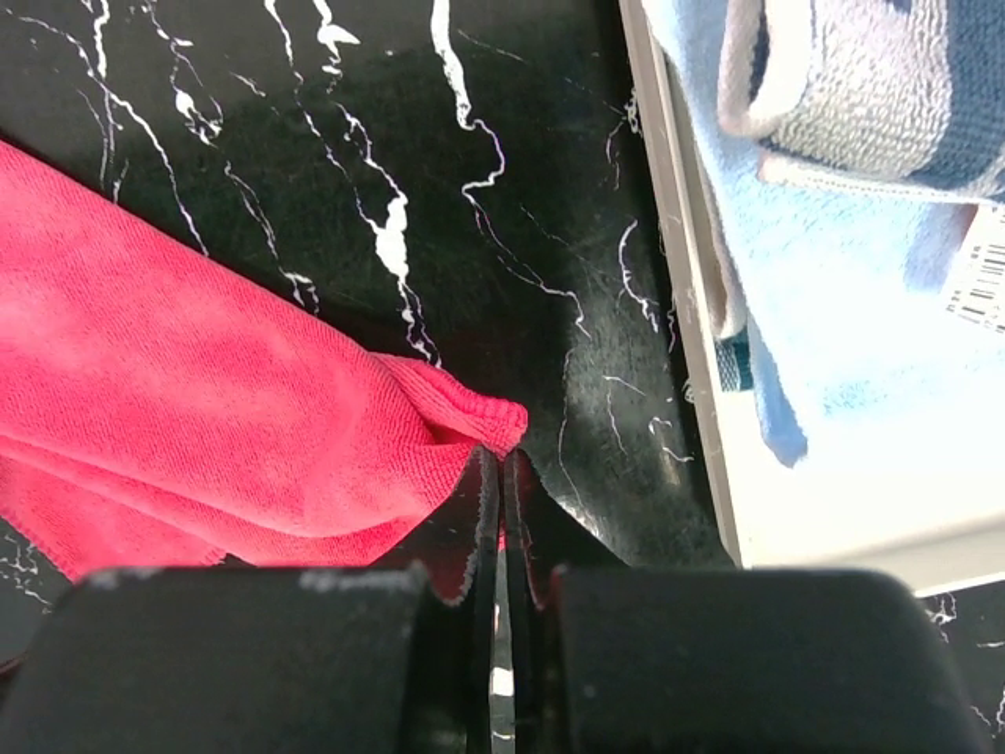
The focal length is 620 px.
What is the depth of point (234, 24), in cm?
20.6
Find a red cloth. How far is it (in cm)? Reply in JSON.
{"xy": [190, 423], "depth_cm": 21.2}
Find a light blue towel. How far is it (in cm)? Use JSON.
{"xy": [888, 384], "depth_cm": 14.8}
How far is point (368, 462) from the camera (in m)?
0.186
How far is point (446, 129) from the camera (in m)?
0.213
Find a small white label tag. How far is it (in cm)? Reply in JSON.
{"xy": [975, 281], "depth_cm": 12.3}
